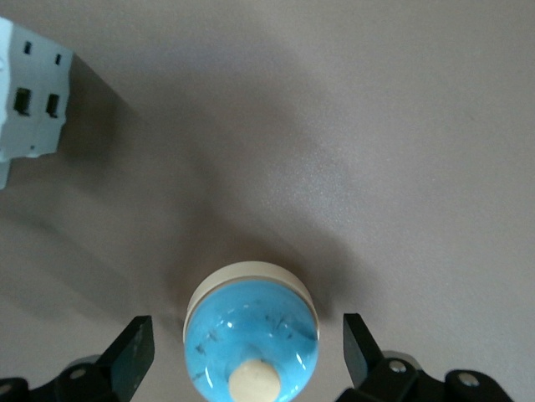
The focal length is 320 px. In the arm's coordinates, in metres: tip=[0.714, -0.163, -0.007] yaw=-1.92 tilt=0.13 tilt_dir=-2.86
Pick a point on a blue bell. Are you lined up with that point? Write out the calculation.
Blue bell: pixel (252, 331)
Spot straight below the gripper: (248, 320)
Offset right in the image ~ 0.001 m
Offset up in the image ~ 0.021 m (measured parallel to the ground, though from here the point appears below the landing spot)
Image right, in the arm's axes = (cos(yaw), sin(yaw)) = (cos(-1.92), sin(-1.92)) = (-0.342, -0.940)
Image up, in the arm's axes = (-sin(yaw), cos(yaw)) = (0.940, -0.342)
Move = offset right * image right + offset up * image up = 0.001 * (-0.342, -0.940) + 0.021 * (0.940, -0.342) = (0.019, -0.008) m
New position = tip + move = (0.714, -0.163) + (0.019, -0.008) = (0.733, -0.171) m
Distance to move = sqrt(0.019**2 + (-0.008)**2) = 0.021 m
Lined up (within 0.02 m)? 0.021 >= 0.02, so no
